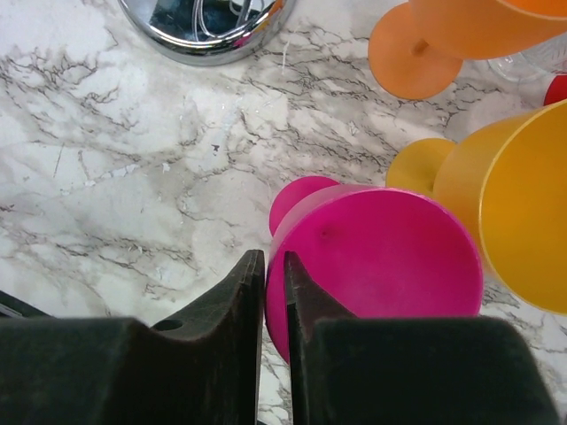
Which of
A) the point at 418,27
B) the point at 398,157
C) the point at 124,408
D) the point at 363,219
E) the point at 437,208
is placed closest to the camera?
the point at 124,408

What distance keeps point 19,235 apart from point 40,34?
6.95 inches

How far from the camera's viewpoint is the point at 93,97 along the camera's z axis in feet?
0.962

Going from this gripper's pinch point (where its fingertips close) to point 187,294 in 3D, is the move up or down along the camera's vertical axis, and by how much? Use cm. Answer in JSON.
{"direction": "down", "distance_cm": 5.2}

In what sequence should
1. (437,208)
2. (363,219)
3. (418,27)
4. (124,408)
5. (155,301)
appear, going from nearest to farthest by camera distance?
(124,408)
(437,208)
(363,219)
(418,27)
(155,301)

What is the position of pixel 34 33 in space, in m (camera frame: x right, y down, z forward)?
(-0.212, -0.153, 0.289)

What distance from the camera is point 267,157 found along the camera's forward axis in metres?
0.292

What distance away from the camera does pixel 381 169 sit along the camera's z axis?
0.288 meters

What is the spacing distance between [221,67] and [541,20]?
0.734 feet

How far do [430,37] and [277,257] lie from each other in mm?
139

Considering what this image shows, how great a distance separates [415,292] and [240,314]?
4.05 inches

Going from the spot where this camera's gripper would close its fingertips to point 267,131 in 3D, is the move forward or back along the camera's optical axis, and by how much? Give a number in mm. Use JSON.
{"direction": "forward", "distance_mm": 140}

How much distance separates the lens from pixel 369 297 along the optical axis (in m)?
0.169

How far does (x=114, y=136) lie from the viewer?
0.297 meters

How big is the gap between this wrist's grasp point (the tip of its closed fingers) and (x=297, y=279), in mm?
44

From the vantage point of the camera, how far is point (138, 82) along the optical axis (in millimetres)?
289

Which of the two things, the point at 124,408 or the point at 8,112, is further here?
the point at 8,112

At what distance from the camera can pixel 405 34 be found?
0.270 m

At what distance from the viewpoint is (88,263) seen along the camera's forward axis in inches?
12.35

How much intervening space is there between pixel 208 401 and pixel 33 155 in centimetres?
33.4

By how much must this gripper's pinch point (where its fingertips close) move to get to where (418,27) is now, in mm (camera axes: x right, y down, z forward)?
(78, -121, 37)

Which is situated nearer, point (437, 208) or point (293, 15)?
point (437, 208)

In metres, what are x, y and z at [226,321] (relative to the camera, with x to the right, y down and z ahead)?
(-0.013, 0.023, 0.075)

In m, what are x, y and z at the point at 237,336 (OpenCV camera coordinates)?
(-0.010, 0.026, 0.074)

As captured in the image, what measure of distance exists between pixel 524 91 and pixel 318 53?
0.551 ft

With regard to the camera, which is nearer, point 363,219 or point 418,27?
point 363,219

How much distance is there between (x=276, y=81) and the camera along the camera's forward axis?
0.284 m
